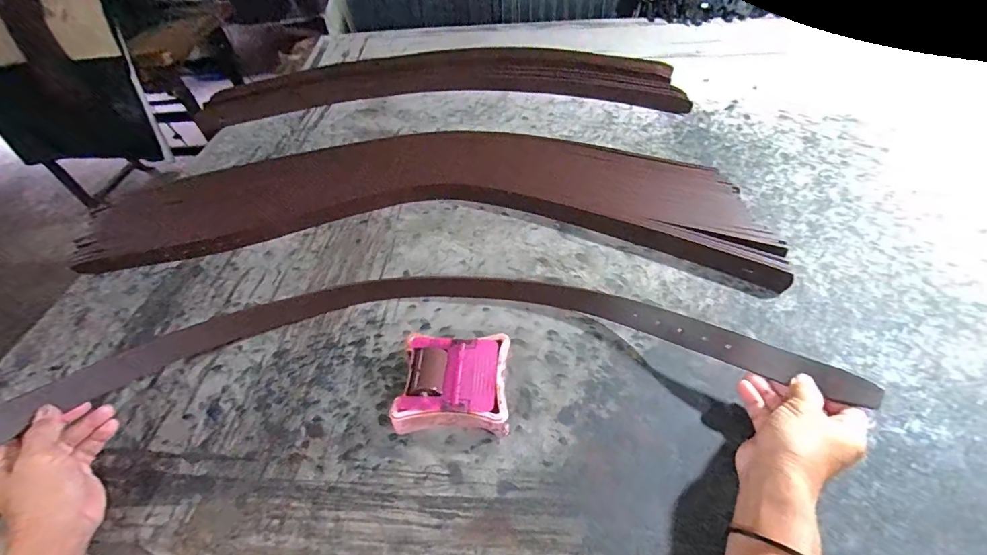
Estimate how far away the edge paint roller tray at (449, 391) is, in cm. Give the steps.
Endpoints: (388, 411), (508, 411)
Real size ≈ 13.0 cm
Apparent size = 508 − 388 = 120 px
Focal length ≈ 430 px
Distance = focal length × real size / apparent size = 430 × 13.0 / 120 = 46.6 cm
